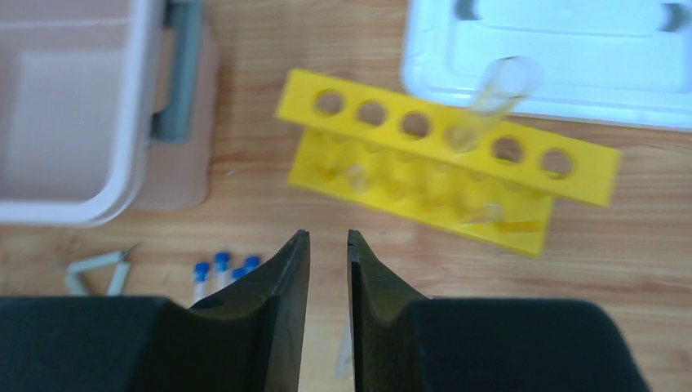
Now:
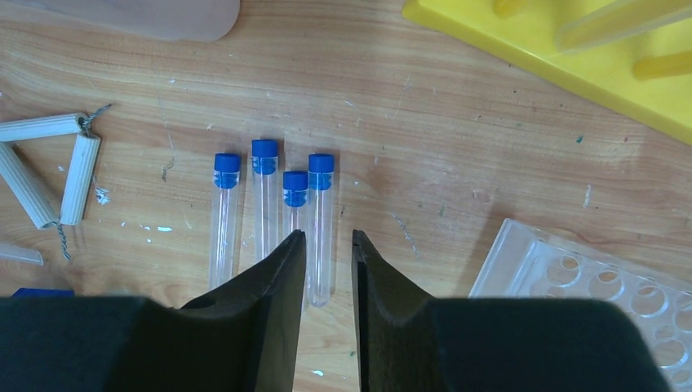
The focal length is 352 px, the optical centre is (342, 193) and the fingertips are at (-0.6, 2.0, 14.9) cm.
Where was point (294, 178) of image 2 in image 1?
[237, 272]
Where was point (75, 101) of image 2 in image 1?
[119, 245]
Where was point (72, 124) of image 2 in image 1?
[116, 256]
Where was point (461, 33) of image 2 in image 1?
[312, 189]
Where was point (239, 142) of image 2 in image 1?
[208, 256]
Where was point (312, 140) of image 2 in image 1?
[247, 250]
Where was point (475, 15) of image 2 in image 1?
[315, 182]
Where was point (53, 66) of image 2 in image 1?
[110, 228]
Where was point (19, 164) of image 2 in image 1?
[83, 285]
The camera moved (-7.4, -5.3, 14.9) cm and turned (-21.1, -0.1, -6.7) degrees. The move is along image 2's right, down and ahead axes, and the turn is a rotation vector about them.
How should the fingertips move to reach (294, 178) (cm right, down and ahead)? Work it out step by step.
In image 1: (237, 272)
Lens distortion: small
With the camera's turn undone = (237, 272) rotated by (21.1, 0.1, 6.7) degrees = (238, 128)
Disparity in x = 238 − 294 = -56 px
Pixels from centre = 238 − 342 = -104 px
Depth = (focal length × move right − pixels from centre × move ahead) / disparity = (352 × (-7.4) − (-104) × 14.9) / (-56) = (-2604.8 − (-1549.6)) / (-56) = -1055.2 / (-56) = 18.8 cm
Right of the camera = (x − centre x) × depth / focal length = (294 − 342) × 18.8 / 352 = -2.6 cm
Down from the camera = (y − centre y) × depth / focal length = (178 − 193) × 18.8 / 352 = -0.8 cm
Offset = (right, down, depth) − fingertips = (-2.6, -0.8, 18.8) − (-0.6, 2.0, 14.9) = (-2.0, -2.8, 3.9) cm
Is that point where the fingertips would close? no
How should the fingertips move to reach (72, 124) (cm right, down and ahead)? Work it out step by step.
In image 1: (116, 256)
Lens distortion: small
With the camera's turn undone = (116, 256) rotated by (21.1, 0.1, 6.7) degrees = (115, 98)
Disparity in x = 115 − 72 = 43 px
Pixels from centre = 115 − 342 = -227 px
Depth = (focal length × move right − pixels from centre × move ahead) / disparity = (352 × (-7.4) − (-227) × 14.9) / 43 = (-2604.8 − (-3382.3)) / 43 = 777.5 / 43 = 18.1 cm
Right of the camera ≈ -14.1 cm
Down from the camera ≈ -3.6 cm
Offset = (right, down, depth) − fingertips = (-14.1, -3.6, 18.1) − (-0.6, 2.0, 14.9) = (-13.5, -5.6, 3.2) cm
Is that point where the fingertips would close? no
